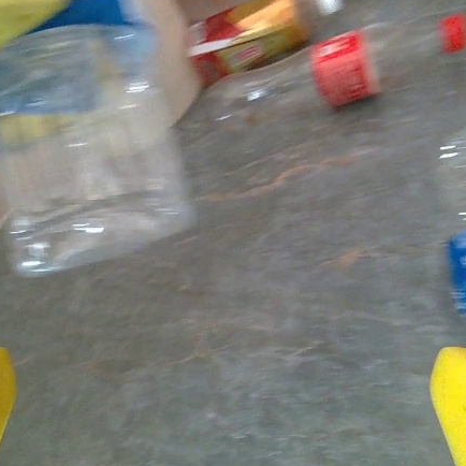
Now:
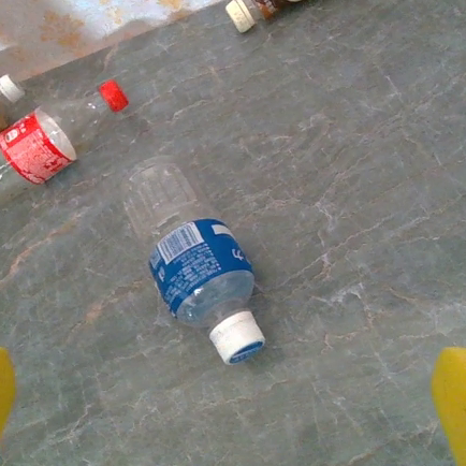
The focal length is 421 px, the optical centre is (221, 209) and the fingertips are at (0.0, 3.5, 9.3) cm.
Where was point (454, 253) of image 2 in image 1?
out of view
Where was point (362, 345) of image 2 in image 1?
out of view
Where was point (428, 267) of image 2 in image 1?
out of view
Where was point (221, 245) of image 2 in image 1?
out of view
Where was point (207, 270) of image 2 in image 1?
out of view
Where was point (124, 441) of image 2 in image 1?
[342, 394]
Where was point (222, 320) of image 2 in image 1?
out of view
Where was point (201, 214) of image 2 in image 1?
out of view
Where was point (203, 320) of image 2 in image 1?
out of view
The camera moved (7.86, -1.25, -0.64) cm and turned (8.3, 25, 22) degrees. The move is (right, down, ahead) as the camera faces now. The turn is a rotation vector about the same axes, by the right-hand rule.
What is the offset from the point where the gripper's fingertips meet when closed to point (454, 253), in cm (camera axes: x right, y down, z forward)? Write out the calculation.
Same point in image 1: out of view, so can't triangulate
Depth by eye ≈ 27.9 cm
Right of the camera ≈ 15.6 cm
Down from the camera ≈ 3.0 cm
From the fingertips = (right, down, depth) − fingertips = (15.6, 3.0, 27.9) − (0.0, 3.5, 9.3) = (15.6, -0.5, 18.6) cm
Would closing now pinch that exact spot? no
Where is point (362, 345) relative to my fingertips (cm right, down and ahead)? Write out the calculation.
Same point in image 1: out of view, so can't triangulate
Depth by eye ≈ 27.2 cm
Right of the camera = (x − centre x) × depth ÷ focal length = (362 − 221) × 27.2 ÷ 421 = 9.1 cm
Down from the camera = (y − centre y) × depth ÷ focal length = (345 − 209) × 27.2 ÷ 421 = 8.8 cm
From the fingertips = (right, down, depth) − fingertips = (9.1, 8.8, 27.2) − (0.0, 3.5, 9.3) = (9.1, 5.3, 17.9) cm
Would closing now pinch that exact spot? no
